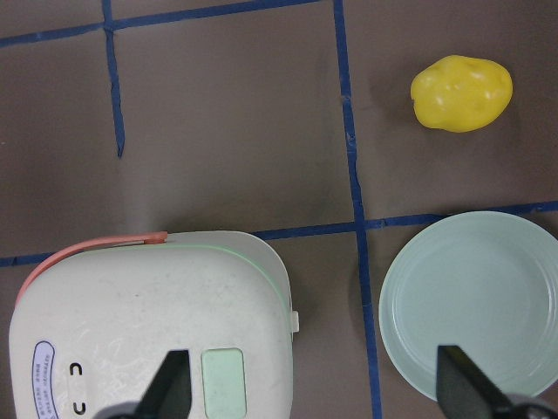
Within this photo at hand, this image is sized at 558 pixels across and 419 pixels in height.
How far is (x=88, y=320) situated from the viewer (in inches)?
9.90

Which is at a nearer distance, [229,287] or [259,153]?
[229,287]

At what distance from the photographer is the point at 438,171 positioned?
411 millimetres

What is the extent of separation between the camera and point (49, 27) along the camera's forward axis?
0.433 m

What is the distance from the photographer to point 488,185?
40.9 centimetres

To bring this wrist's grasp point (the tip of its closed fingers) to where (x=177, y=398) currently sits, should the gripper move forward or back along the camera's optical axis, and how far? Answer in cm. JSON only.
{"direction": "back", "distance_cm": 3.1}

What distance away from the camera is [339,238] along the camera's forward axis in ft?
1.383

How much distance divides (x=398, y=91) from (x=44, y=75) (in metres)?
0.379

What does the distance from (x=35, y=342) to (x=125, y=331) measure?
60 millimetres

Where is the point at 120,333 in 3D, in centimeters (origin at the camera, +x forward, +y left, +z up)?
(25.0, 10.2, -7.9)

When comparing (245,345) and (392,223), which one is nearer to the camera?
(245,345)

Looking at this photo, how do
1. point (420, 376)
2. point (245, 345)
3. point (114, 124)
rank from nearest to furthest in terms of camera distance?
point (245, 345)
point (420, 376)
point (114, 124)

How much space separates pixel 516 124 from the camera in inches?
15.90

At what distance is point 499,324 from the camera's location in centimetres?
40.5

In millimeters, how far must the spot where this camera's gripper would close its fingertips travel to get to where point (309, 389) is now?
305

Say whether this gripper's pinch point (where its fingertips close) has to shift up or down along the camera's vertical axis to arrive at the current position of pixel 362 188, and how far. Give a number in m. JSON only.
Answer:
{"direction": "up", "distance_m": 0.079}

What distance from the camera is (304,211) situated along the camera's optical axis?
0.423 metres

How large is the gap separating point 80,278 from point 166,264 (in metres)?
0.056

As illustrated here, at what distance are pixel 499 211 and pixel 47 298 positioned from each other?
1.324 feet

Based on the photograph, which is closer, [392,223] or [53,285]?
[53,285]

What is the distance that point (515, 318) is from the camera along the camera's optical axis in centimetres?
40.4

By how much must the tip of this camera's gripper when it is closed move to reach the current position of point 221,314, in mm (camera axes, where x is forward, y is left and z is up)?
(88, 50, -6)

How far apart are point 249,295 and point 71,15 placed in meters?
0.378

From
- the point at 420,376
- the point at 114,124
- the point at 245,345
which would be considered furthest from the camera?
the point at 114,124

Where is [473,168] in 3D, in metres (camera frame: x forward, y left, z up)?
(0.409, -0.192, 0.039)

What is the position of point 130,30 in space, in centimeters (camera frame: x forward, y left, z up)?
(42.7, 16.4, 18.7)

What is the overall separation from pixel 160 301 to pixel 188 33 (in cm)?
29.8
